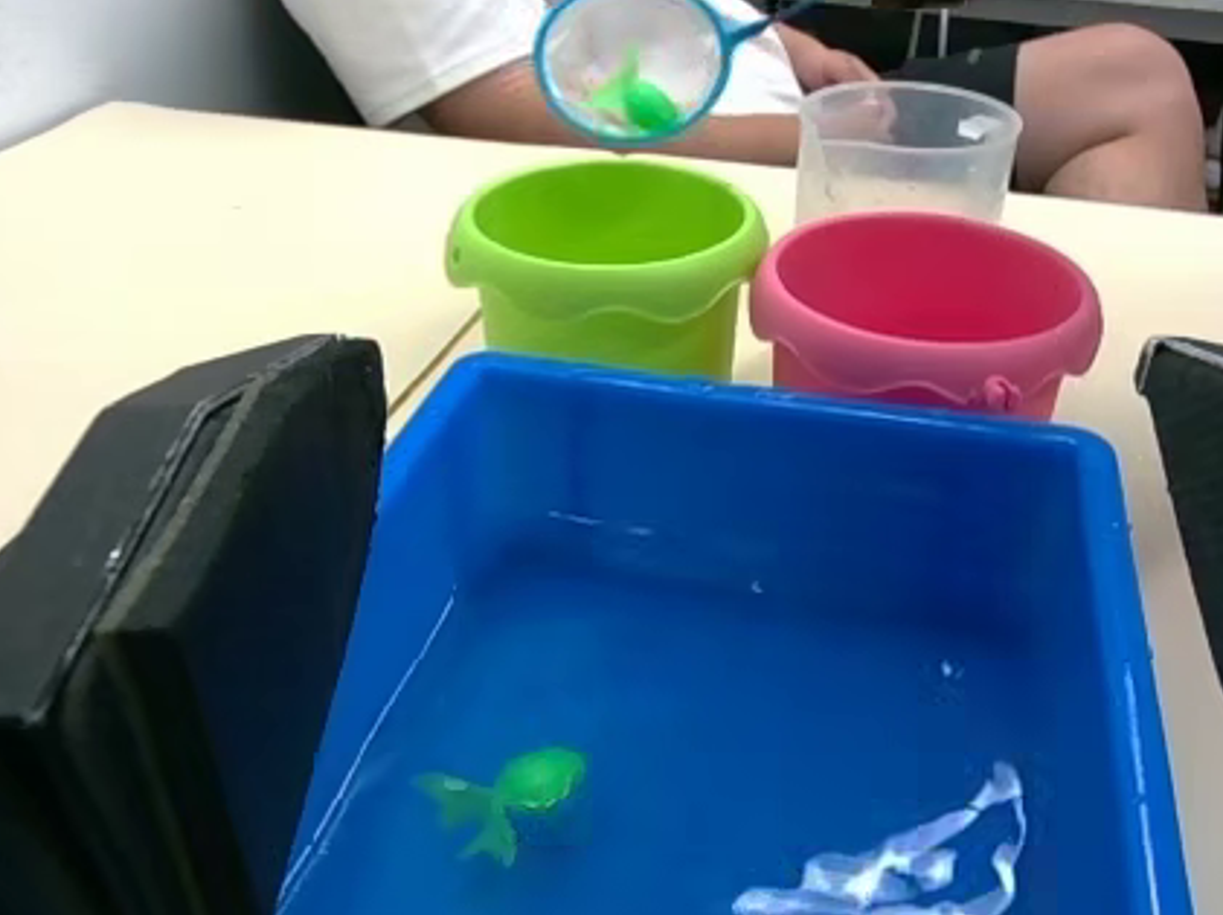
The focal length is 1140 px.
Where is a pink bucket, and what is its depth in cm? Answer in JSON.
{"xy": [881, 303], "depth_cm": 41.8}
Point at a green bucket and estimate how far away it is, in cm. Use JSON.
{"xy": [611, 297], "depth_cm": 36.7}
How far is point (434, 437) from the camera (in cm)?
30.2
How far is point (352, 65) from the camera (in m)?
0.85
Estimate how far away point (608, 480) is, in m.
0.34
